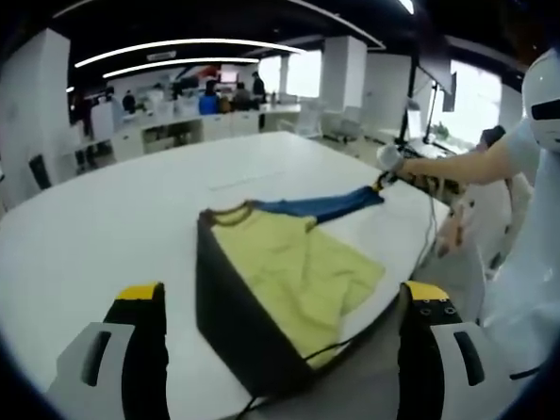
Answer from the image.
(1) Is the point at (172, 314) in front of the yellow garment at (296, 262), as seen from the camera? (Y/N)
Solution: Y
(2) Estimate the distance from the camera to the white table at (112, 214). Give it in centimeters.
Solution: 47.4 centimeters
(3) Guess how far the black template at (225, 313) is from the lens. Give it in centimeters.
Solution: 28.0 centimeters
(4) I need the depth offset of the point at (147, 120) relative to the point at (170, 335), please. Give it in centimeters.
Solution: 178.5 centimeters
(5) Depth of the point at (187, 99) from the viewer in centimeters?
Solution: 199.4 centimeters
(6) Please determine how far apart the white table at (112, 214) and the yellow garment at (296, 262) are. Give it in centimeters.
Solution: 57.9 centimeters
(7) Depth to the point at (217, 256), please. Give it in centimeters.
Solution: 36.4 centimeters
